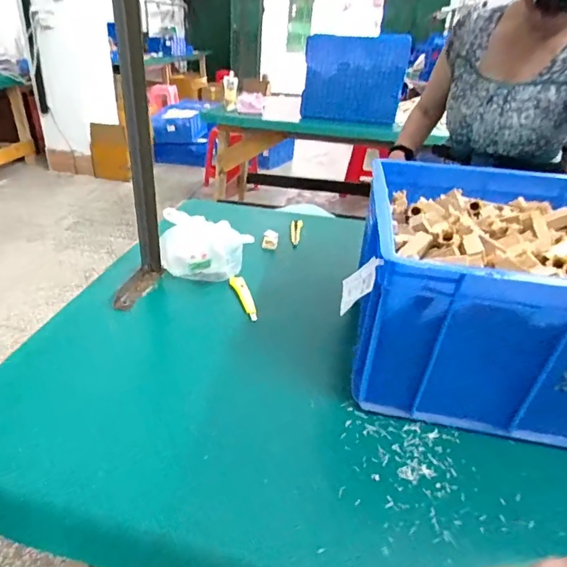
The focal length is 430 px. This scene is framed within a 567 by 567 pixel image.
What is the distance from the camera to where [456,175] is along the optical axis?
764 millimetres

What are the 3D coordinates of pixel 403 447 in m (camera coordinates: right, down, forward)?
(0.145, 0.202, 0.532)

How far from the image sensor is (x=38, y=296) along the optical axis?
1.914m

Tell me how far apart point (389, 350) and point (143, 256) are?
0.490 meters

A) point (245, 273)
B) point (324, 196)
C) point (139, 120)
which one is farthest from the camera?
point (324, 196)

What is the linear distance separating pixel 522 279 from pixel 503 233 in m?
0.201

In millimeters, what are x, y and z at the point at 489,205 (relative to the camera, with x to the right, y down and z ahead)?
(328, -125, 726)

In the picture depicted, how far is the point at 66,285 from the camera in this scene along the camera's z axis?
1996mm

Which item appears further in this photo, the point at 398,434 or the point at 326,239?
the point at 326,239

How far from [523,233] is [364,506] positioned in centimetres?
41.4

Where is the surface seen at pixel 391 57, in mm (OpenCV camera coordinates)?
(437, -929, 1843)

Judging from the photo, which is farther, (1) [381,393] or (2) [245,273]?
(2) [245,273]

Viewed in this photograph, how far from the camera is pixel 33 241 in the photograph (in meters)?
2.341

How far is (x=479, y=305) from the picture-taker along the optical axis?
476mm

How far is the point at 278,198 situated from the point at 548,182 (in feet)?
7.416

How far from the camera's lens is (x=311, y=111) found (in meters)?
2.105

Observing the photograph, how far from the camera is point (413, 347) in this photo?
52.8 cm

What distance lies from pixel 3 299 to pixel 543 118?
2.078m

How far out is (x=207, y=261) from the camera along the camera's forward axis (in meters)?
0.782

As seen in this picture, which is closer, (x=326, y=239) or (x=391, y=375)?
(x=391, y=375)

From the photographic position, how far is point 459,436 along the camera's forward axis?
552 millimetres

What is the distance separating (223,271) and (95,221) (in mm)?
1974

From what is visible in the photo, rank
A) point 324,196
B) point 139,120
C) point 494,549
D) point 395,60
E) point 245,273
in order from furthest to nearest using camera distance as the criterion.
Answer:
point 324,196
point 395,60
point 245,273
point 139,120
point 494,549
